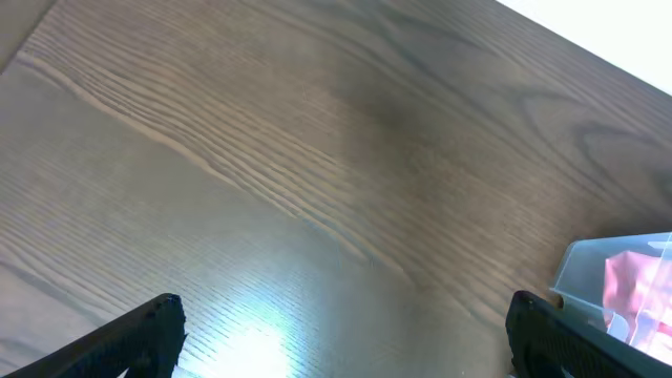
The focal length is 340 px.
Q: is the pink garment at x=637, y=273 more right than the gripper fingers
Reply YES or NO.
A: YES
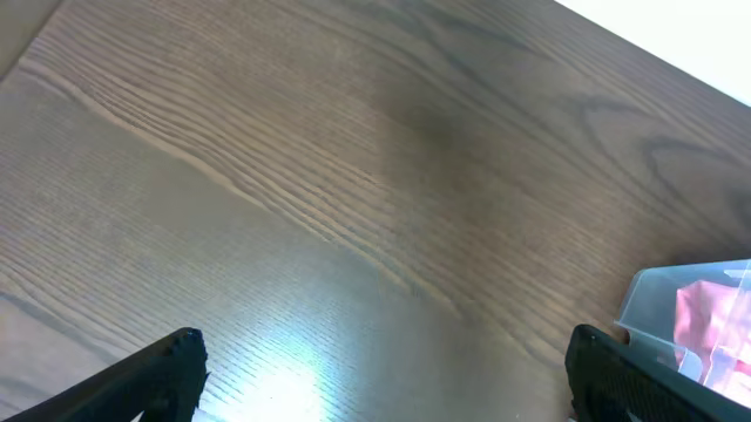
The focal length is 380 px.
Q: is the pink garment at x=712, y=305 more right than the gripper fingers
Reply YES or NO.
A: YES
